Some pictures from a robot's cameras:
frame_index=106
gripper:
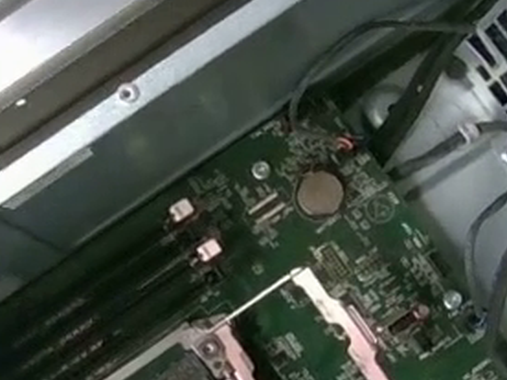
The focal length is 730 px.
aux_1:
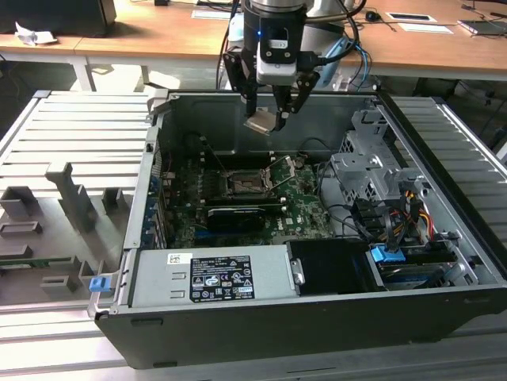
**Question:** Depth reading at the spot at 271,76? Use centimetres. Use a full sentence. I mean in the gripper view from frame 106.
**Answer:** Measured from the camera, the spot at 271,76 is 27.9 cm away.

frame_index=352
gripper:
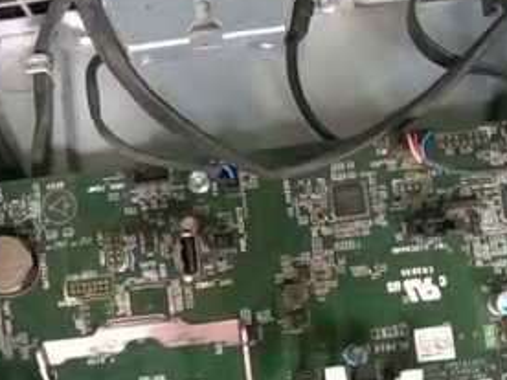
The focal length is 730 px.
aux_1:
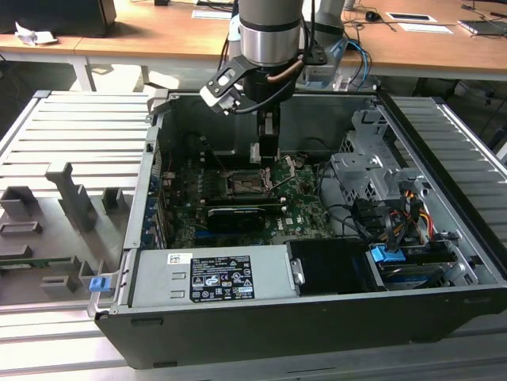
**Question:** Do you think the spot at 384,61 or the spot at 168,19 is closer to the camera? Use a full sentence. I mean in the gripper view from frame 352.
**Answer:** Of the spot at 384,61 and the spot at 168,19, the shallower in depth is the spot at 168,19.

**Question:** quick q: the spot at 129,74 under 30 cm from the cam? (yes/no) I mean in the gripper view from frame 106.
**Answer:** yes

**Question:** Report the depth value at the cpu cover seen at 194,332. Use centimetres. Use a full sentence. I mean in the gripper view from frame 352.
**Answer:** From where the picture was taken, the cpu cover seen at 194,332 is about 24.8 cm away.

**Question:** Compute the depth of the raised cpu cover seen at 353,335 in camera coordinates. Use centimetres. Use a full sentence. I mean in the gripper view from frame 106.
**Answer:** The image puts the raised cpu cover seen at 353,335 at a depth of 30.6 cm.

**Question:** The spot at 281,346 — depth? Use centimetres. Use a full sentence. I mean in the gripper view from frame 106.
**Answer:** The image puts the spot at 281,346 at a depth of 31.4 cm.

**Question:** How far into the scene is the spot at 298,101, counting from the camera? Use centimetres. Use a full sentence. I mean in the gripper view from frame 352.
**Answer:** Seen from the camera, the spot at 298,101 lies at a depth of 27.1 cm.

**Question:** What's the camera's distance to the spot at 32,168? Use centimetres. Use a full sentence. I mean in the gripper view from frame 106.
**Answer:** The depth at the spot at 32,168 is 17.3 cm.

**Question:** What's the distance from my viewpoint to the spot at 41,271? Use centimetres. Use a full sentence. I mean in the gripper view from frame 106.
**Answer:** From where the picture was taken, the spot at 41,271 is about 31.1 cm away.

